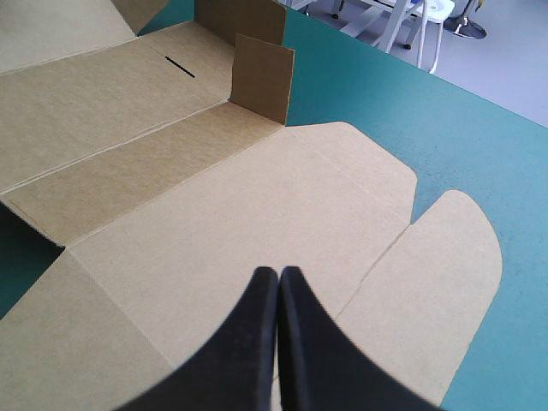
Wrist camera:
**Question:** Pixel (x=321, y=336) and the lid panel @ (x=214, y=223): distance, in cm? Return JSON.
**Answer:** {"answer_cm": 32.2}

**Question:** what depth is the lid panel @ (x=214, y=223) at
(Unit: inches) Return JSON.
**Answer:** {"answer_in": 15.7}

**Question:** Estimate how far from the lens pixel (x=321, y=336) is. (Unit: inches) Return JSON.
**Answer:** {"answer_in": 3.3}

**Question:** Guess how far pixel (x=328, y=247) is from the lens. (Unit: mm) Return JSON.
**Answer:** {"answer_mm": 409}

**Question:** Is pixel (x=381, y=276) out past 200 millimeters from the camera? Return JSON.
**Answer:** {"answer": true}

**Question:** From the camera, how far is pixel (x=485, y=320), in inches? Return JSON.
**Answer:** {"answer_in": 15.4}

